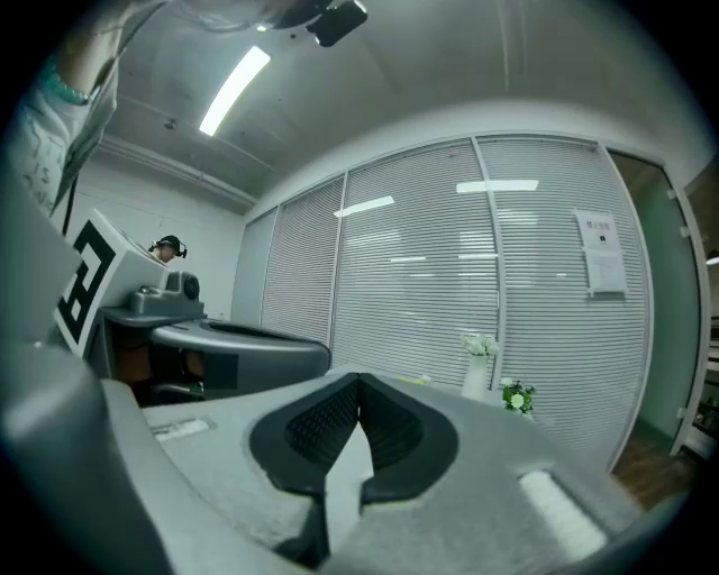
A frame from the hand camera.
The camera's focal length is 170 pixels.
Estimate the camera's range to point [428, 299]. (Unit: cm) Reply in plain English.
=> Point [428, 299] has a depth from the camera of 98 centimetres.
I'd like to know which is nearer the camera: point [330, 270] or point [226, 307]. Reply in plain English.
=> In the comparison between point [330, 270] and point [226, 307], the closer to the camera is point [330, 270].
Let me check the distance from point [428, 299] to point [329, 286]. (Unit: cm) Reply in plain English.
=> A string stretched from point [428, 299] to point [329, 286] would measure 77 centimetres.
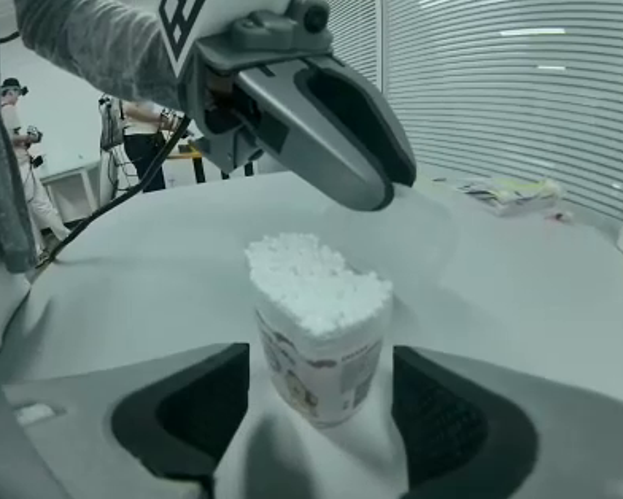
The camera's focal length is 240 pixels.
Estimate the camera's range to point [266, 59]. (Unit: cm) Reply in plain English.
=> Point [266, 59] has a depth from the camera of 11 centimetres.
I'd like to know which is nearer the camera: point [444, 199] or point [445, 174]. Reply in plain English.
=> In the comparison between point [444, 199] and point [445, 174], the closer to the camera is point [444, 199].
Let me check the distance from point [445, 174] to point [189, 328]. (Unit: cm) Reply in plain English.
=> A string stretched from point [445, 174] to point [189, 328] would measure 78 centimetres.
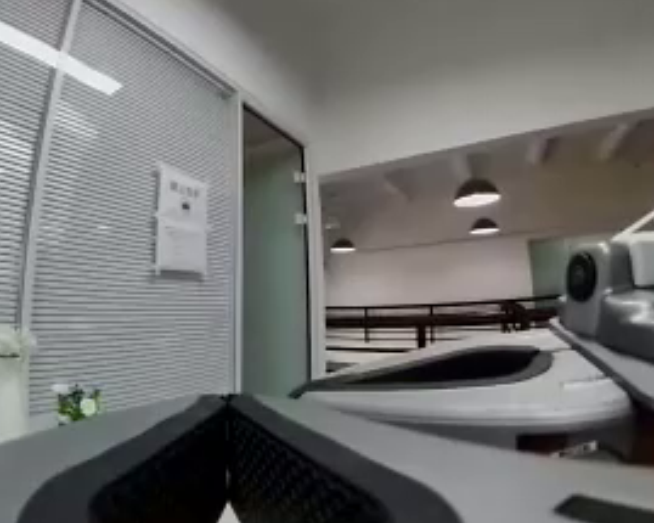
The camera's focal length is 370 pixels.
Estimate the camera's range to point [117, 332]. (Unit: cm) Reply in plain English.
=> Point [117, 332] has a depth from the camera of 125 centimetres.
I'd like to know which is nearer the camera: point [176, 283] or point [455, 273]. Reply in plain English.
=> In the comparison between point [176, 283] and point [455, 273], the closer to the camera is point [176, 283].
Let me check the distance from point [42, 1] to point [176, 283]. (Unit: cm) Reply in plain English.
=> A string stretched from point [42, 1] to point [176, 283] would measure 135 centimetres.
